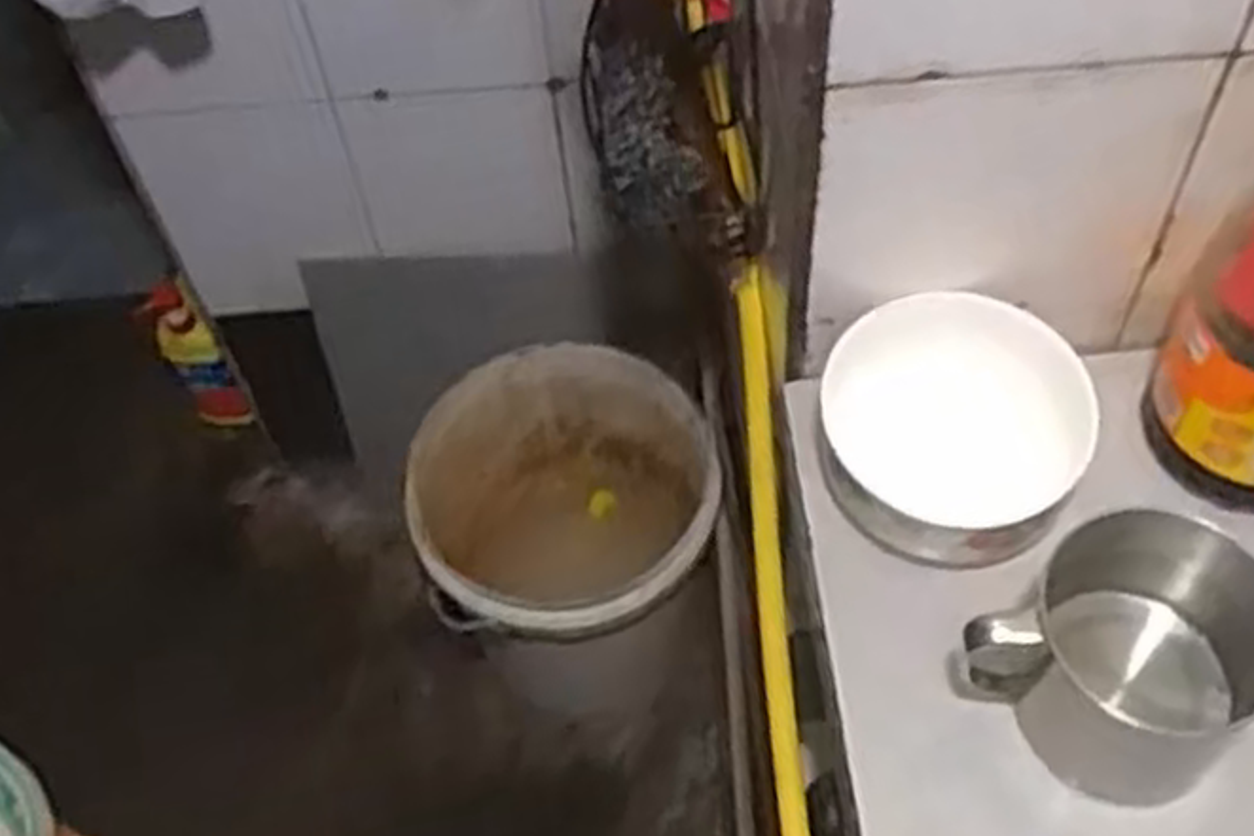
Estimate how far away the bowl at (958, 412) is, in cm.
75.2
